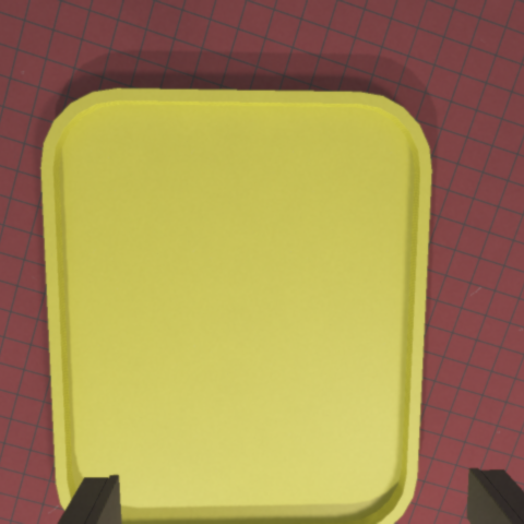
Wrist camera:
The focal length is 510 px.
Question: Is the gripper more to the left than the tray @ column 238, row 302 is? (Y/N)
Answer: N

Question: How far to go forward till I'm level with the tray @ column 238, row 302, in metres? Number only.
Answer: 0.162

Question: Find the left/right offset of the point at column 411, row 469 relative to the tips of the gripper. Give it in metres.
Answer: right 0.078

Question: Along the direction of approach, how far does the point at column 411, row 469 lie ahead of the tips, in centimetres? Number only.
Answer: 15.5

